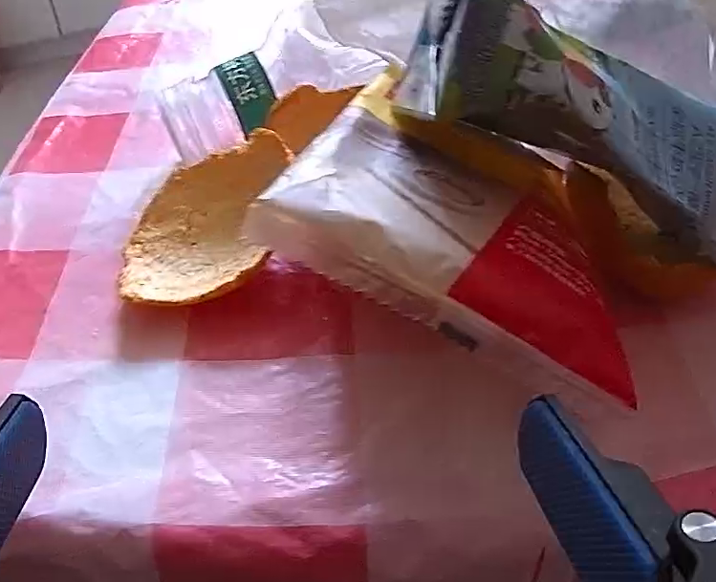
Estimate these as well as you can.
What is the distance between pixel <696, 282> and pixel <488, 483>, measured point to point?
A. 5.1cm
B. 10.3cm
B.
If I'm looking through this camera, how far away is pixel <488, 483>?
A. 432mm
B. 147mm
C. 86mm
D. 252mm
B.
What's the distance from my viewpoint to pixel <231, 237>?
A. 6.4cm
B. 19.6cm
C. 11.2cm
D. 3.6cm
B.
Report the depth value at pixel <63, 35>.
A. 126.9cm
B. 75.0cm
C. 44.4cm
A.
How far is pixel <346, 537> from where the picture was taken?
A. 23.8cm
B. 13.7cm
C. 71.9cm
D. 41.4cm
B.
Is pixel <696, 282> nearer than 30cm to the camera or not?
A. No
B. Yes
B.
